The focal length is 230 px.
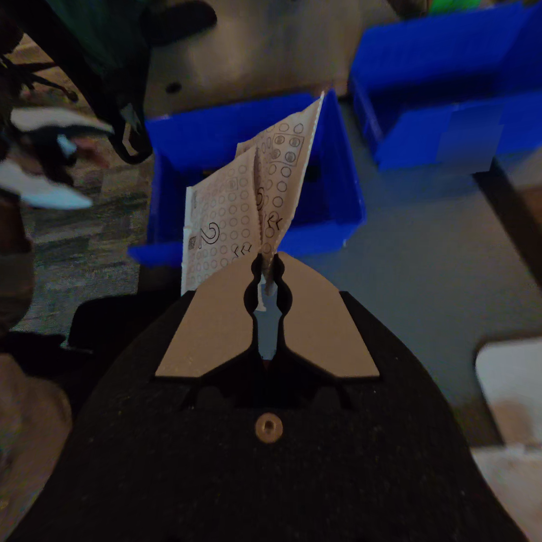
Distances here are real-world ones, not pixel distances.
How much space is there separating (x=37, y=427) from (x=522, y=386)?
0.580 meters

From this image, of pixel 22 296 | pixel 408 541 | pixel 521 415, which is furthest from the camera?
pixel 22 296

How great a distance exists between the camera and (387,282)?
12.60 inches

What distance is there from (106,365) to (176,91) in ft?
1.736

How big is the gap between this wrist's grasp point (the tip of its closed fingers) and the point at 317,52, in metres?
0.562

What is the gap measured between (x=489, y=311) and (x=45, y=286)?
5.575ft

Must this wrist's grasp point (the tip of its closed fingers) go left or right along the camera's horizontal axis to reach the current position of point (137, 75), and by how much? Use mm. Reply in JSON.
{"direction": "left", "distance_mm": 354}

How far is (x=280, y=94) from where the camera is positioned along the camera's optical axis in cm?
44.0

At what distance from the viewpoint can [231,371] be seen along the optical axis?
0.219 ft

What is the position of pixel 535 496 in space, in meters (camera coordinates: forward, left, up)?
(0.206, -0.241, -0.205)

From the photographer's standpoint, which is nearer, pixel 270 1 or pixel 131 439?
pixel 131 439

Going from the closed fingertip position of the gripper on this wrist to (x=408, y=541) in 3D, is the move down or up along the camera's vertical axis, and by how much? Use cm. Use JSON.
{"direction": "down", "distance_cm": 5.4}

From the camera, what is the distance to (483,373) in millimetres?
265

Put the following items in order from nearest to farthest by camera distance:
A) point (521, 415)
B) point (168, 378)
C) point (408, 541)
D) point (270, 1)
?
point (408, 541) → point (168, 378) → point (521, 415) → point (270, 1)

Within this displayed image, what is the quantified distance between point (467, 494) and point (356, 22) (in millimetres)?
765

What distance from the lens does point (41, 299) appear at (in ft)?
3.773

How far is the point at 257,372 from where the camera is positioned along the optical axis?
0.923 feet

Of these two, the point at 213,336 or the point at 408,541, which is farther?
the point at 213,336

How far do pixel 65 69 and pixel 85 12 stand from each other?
0.147m

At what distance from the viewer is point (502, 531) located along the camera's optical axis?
4.0 centimetres

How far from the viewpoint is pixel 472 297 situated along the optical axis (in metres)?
0.301

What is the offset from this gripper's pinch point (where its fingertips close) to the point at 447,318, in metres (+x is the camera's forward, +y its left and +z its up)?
(0.151, -0.230, -0.072)

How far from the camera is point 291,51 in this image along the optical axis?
1.597ft

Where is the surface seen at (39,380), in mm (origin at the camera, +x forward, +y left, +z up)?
(340, 346, -164)

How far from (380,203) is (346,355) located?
363mm

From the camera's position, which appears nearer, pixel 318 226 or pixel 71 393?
pixel 318 226

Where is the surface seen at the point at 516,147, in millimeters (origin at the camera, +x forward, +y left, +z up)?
(370, -399, 201)
